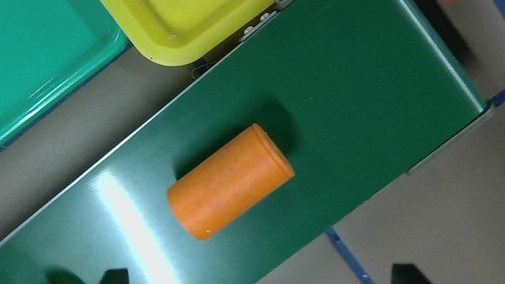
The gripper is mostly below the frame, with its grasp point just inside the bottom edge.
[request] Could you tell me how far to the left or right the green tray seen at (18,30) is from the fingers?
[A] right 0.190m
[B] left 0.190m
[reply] B
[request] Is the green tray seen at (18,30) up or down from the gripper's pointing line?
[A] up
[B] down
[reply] A
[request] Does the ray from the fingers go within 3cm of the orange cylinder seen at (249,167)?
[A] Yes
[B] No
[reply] A
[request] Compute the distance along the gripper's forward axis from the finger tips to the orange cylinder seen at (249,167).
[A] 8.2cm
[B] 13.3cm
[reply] B
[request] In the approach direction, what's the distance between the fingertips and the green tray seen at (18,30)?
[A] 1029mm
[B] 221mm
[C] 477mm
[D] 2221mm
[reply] B
